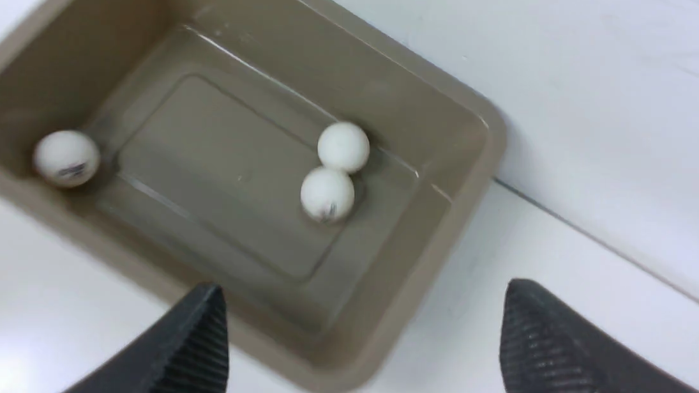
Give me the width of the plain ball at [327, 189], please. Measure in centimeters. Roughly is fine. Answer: 4 centimeters
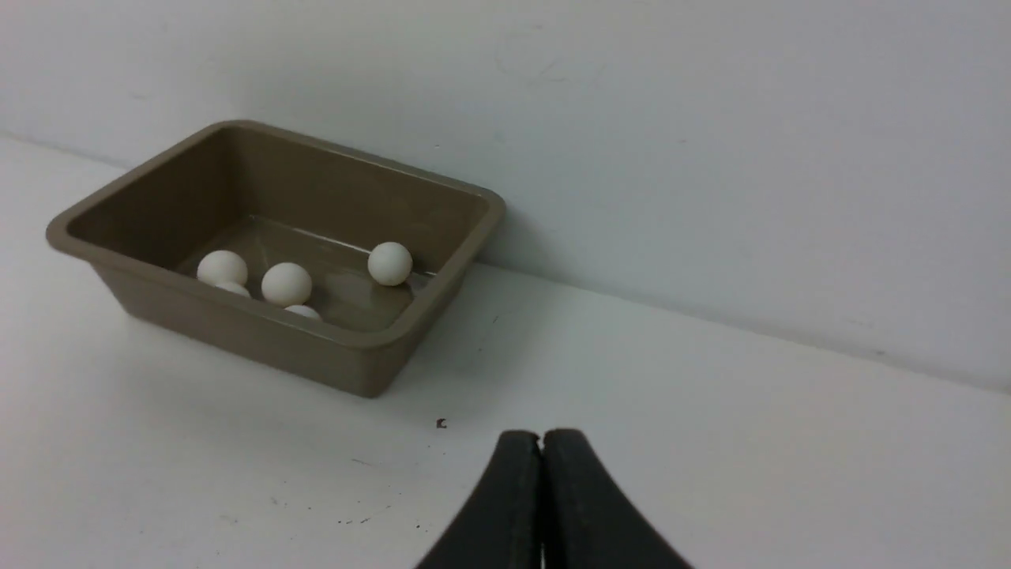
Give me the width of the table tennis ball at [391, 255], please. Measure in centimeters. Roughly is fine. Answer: 4 centimeters
